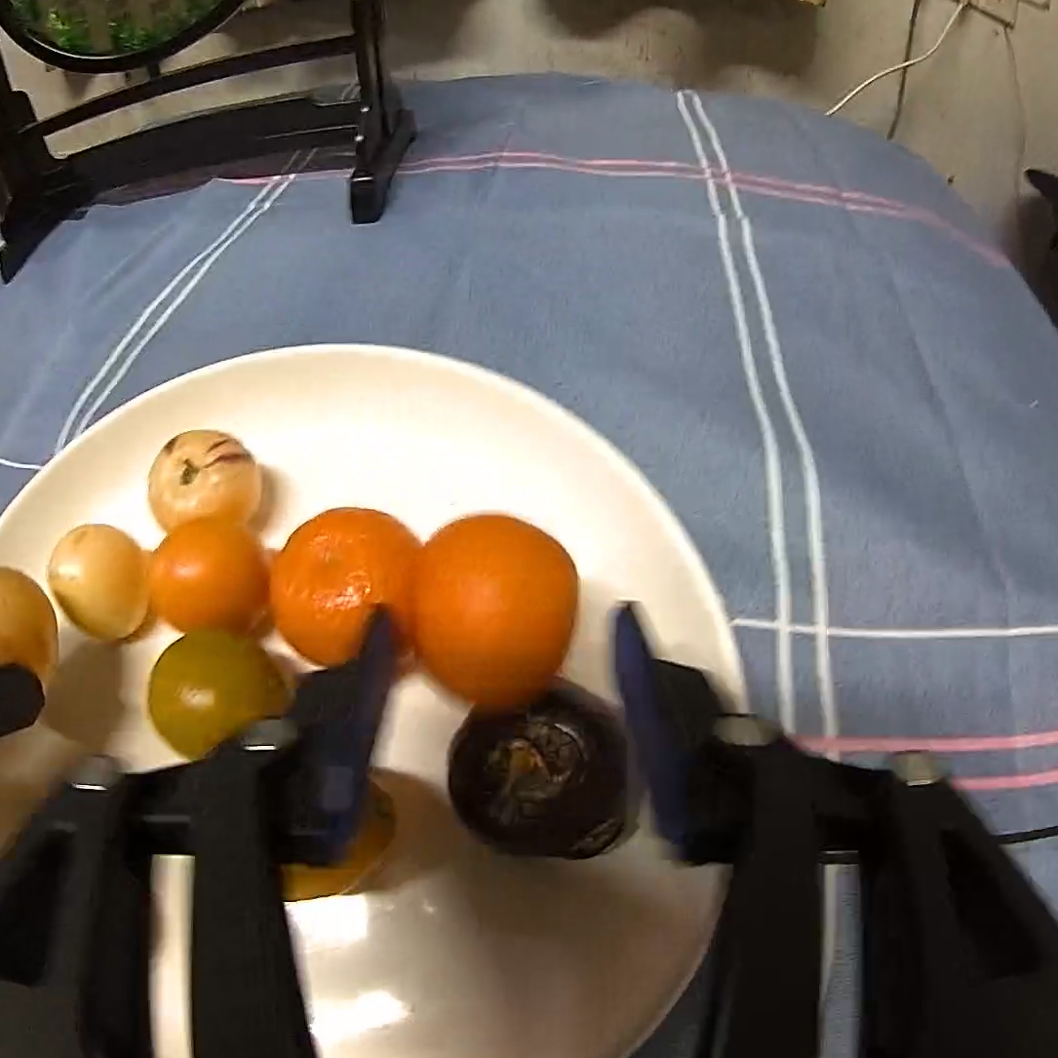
For grasp planning: is the width of the orange fruit at [495, 611] less than 3 inches? Answer yes or no. yes
is the white plate at [479, 972] down or up from the orange fruit at [495, 611] in the frame down
